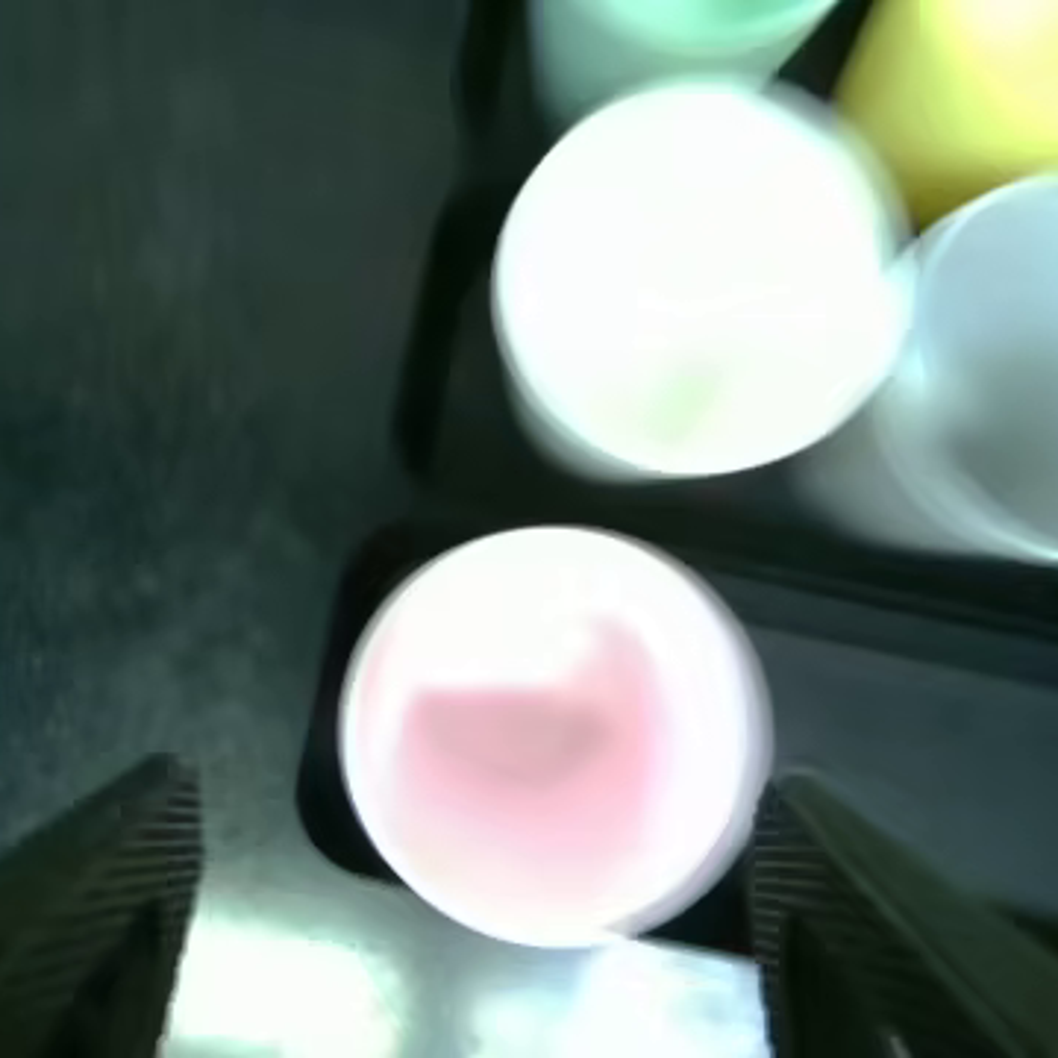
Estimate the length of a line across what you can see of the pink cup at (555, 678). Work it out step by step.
Real size ≈ 7.8 cm
Opposite edges: (555, 530), (555, 944)
Apparent size = 944 - 530 = 414 px
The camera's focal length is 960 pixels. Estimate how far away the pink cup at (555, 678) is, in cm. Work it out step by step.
Depth = focal length · real size / apparent size = 960 · 7.8 / 414 = 18.1 cm
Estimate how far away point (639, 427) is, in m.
0.205
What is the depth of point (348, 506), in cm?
28.1
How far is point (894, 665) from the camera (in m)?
0.251
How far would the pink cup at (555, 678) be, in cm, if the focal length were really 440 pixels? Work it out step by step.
Depth = focal length · real size / apparent size = 440 · 7.8 / 414 = 8.3 cm
